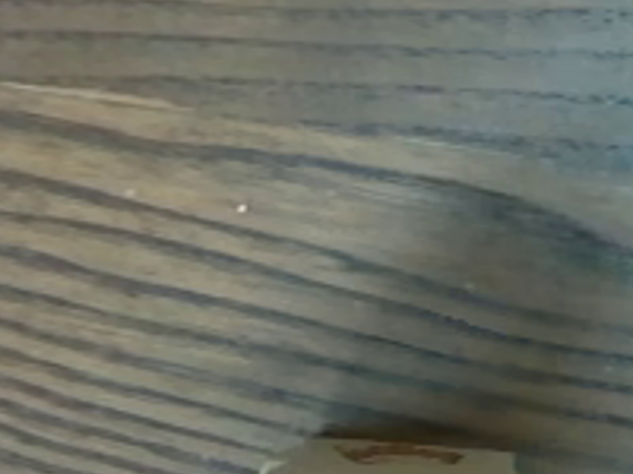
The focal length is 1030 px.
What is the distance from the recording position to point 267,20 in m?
0.167

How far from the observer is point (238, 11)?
0.552ft

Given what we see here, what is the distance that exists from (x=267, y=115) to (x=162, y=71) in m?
0.020

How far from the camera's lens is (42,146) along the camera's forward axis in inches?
6.86

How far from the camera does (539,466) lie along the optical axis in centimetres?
15.0

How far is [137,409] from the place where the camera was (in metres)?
0.166

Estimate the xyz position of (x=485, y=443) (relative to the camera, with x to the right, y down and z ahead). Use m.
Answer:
(0.026, 0.031, 0.152)

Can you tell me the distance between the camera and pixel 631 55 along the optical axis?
153 millimetres

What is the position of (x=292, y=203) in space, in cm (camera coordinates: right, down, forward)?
(-0.3, -0.5, 16.3)

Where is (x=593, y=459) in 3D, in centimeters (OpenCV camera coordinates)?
(4.1, 3.3, 14.8)

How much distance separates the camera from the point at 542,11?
0.514ft

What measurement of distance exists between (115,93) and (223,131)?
0.78 inches

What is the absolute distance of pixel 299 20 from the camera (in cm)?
16.6

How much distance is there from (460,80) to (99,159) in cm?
6.0

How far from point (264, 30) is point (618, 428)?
0.083 m

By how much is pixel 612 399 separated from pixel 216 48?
3.28 inches

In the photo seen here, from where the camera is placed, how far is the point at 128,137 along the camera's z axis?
0.171m
